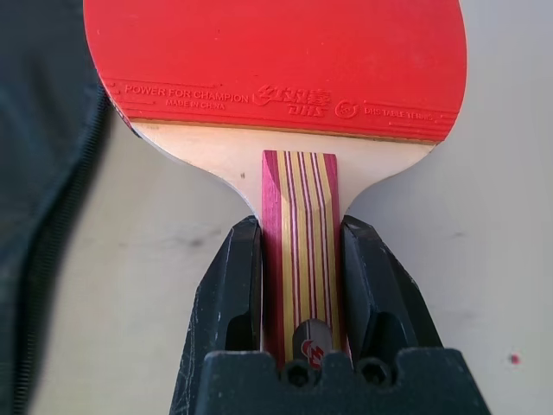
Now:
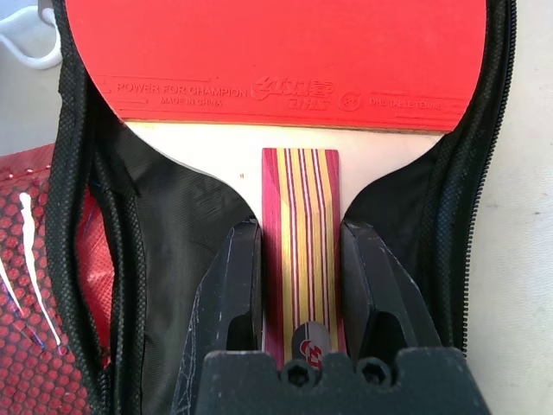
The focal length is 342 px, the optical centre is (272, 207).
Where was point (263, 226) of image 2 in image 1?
moved
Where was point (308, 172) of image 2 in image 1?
moved
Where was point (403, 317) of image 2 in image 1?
on the gripper
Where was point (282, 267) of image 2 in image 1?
moved
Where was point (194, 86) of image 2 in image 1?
moved
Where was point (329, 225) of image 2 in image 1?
moved
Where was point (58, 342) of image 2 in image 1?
out of view
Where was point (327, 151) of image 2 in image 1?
moved
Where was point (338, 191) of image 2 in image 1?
moved
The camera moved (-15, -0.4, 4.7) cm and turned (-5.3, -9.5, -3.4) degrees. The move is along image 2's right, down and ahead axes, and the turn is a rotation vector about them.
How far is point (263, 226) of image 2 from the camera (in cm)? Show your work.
In image 1: it moved, so can't triangulate
Depth: about 10.6 cm
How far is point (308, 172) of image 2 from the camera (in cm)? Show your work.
In image 1: it moved, so can't triangulate
Depth: about 10.6 cm
